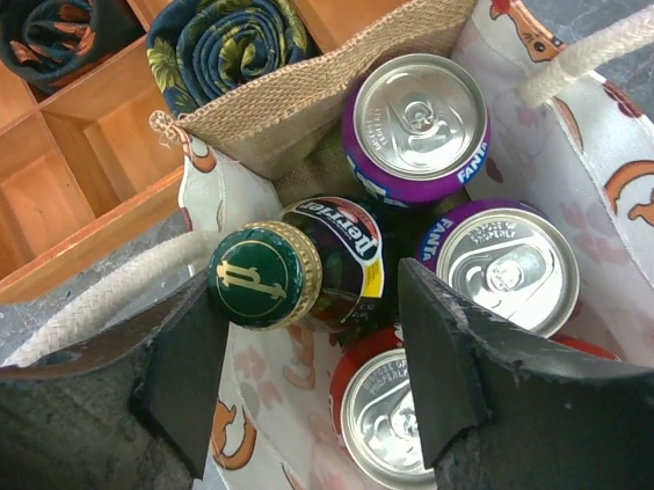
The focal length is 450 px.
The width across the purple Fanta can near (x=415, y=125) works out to 6.0 cm.
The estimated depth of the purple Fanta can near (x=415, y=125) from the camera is 18.5 cm.
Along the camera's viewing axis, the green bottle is 11.7 cm out.
